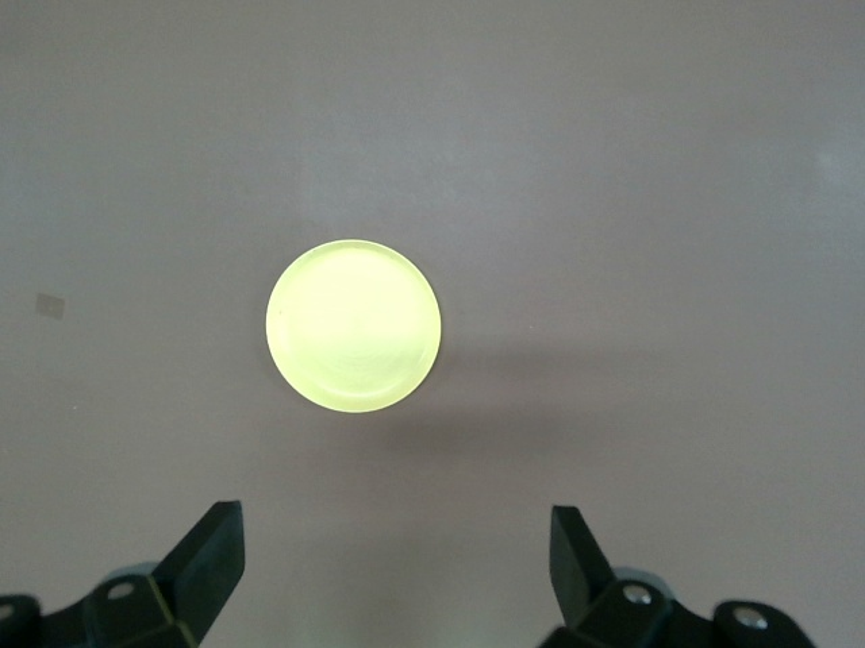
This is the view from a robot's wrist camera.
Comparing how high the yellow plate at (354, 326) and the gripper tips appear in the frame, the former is higher.
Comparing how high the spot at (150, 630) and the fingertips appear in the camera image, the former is lower.
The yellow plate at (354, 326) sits 57.1 cm from the camera.
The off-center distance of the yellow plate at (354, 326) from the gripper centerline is 7.4 cm to the left.
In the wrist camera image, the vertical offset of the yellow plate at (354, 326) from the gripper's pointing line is 1.2 cm up.
